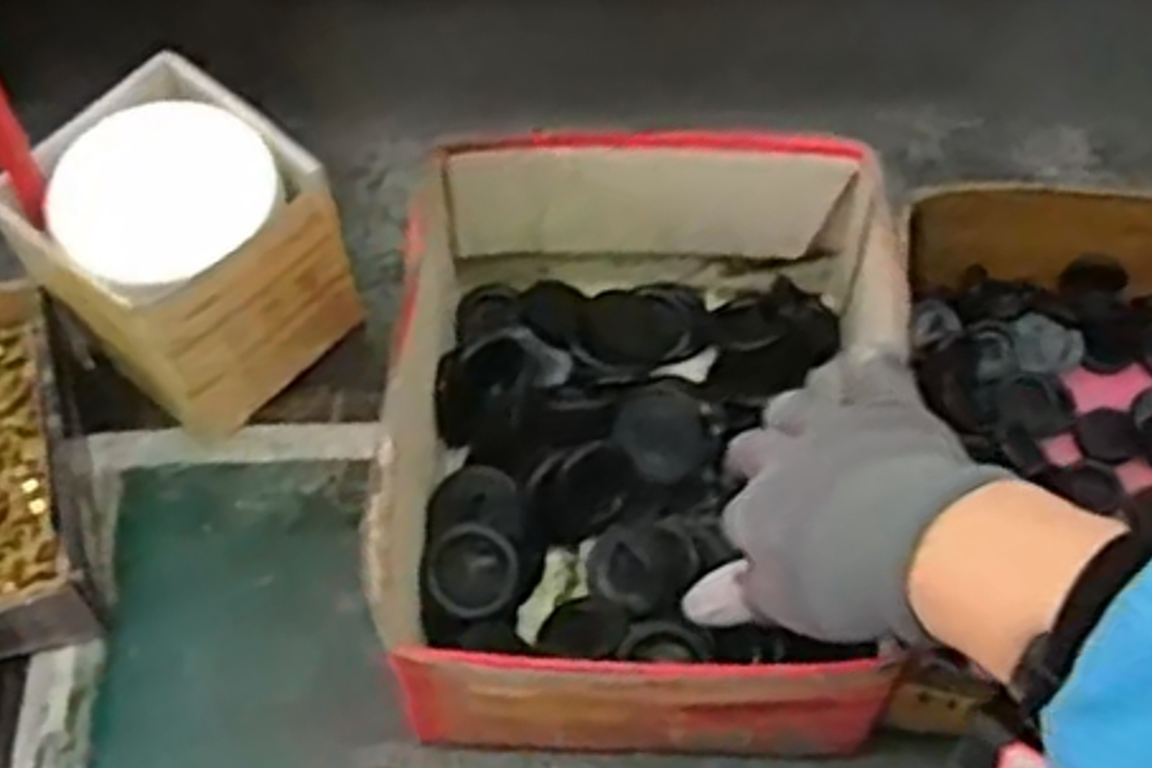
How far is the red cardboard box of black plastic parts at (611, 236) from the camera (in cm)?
61.1
